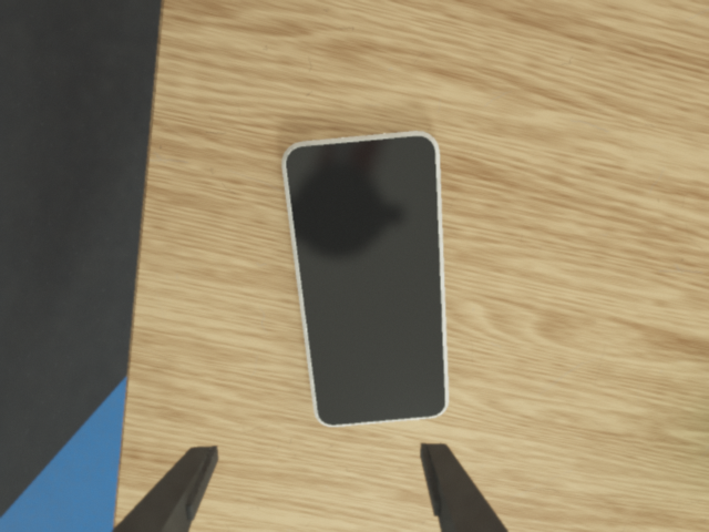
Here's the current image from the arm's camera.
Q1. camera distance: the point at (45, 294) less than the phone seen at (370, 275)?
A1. no

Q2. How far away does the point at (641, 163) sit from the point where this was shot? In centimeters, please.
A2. 22.1cm

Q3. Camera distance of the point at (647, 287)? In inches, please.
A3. 9.4in

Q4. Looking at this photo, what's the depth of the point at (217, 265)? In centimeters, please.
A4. 23.1cm

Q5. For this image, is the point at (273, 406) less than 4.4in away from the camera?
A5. no

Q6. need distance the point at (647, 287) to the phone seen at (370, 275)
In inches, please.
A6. 5.6in

